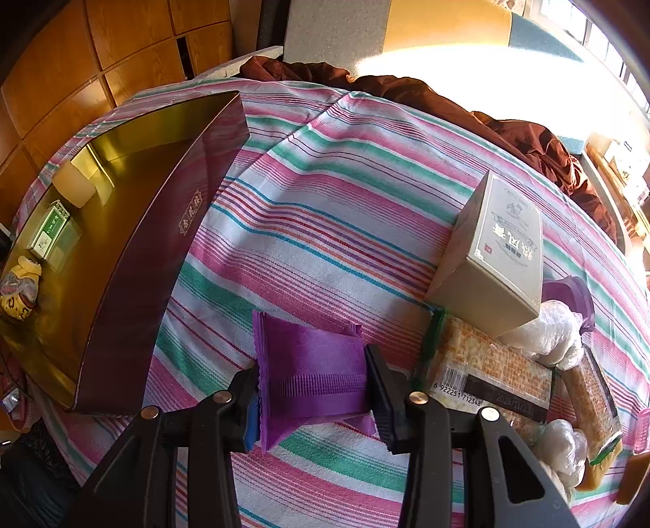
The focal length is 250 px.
[request] Which one is closer to the lens, the spot at x=250, y=249 or the spot at x=426, y=407, in this image?
[reply] the spot at x=426, y=407
[request] Let me know the depth of the spot at x=455, y=118.
[reply] approx. 25.4 centimetres
[request] What depth would a depth sensor at the camera report for the spot at x=107, y=251?
[reply] approx. 16.0 centimetres
[request] Between the spot at x=277, y=113 and the spot at x=169, y=399, which is nearer the lens?
[reply] the spot at x=169, y=399
[request] Could you estimate how far the spot at x=278, y=310 is from the camera?
[reply] approx. 13.4 centimetres
[request] If I drew a straight line from the spot at x=277, y=113 to the spot at x=107, y=251, how long would it be?
[reply] approx. 23.5 centimetres
[request] What is the direct line distance between the spot at x=169, y=399 and the spot at x=455, y=118?
[reply] approx. 42.8 centimetres
